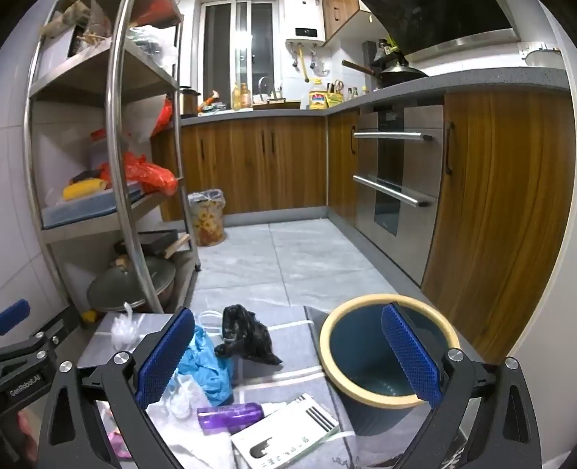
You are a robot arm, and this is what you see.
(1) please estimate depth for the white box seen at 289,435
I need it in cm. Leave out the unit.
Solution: 21
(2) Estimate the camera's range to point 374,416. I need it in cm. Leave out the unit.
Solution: 29
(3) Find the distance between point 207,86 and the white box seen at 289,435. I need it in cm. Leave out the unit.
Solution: 245
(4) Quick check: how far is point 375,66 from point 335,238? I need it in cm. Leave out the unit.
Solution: 151
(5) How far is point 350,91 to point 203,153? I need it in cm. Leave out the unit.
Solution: 126
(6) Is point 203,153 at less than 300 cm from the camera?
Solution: Yep
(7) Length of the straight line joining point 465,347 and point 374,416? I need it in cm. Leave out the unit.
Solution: 40
